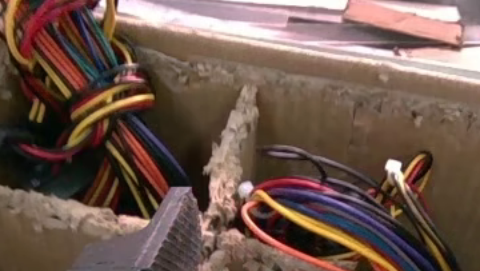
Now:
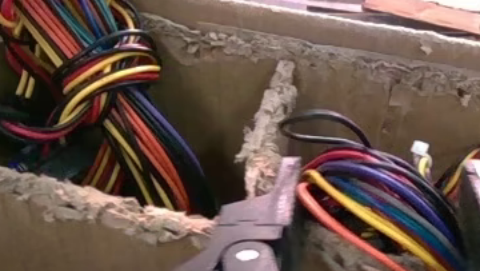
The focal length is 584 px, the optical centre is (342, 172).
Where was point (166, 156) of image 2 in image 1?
[157, 171]
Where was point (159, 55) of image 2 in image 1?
[153, 84]
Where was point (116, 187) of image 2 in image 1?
[115, 198]
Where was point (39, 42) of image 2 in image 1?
[50, 75]
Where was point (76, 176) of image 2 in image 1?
[80, 190]
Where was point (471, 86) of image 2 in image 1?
[423, 108]
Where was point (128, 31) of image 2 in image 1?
[127, 65]
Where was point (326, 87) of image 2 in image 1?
[298, 110]
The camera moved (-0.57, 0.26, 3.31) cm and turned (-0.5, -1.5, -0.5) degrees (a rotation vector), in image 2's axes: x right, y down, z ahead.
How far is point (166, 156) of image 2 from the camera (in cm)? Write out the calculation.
Same point in image 1: (157, 171)
Lens distortion: small
With the camera's turn undone = (157, 171) rotated by (0.5, 1.5, 0.5) degrees = (174, 164)
Parallax in x = 174 - 166 = 8 px, too small to triangulate
Depth ≈ 20.0 cm
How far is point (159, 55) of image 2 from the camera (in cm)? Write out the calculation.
Same point in image 1: (153, 84)
Lens distortion: small
With the camera's turn undone = (153, 84) rotated by (0.5, 1.5, 0.5) degrees = (170, 78)
Parallax in y = 78 - 55 = 23 px
Pixels from centre = 78 - 172 = -94 px
Depth = (focal length × move down - pixels from centre × move ahead) / parallax = (584 × 0.26 - (-94) × 3.31) / 23 = (151.84 - (-311.14)) / 23 = 462.98 / 23 = 20.1 cm
